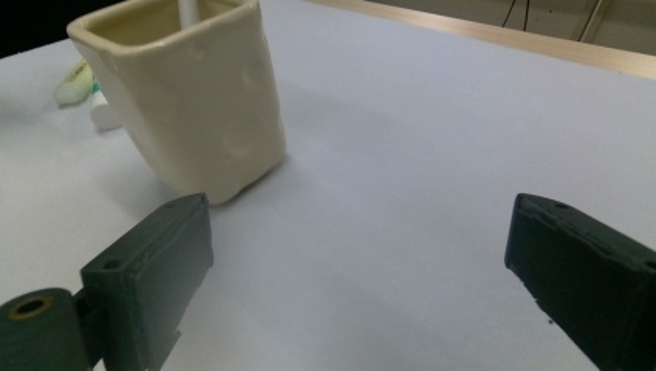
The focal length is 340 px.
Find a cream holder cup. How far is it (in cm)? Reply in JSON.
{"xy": [184, 79], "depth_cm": 15.5}
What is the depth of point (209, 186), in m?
0.199
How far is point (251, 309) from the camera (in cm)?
16.9
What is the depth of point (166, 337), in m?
0.071
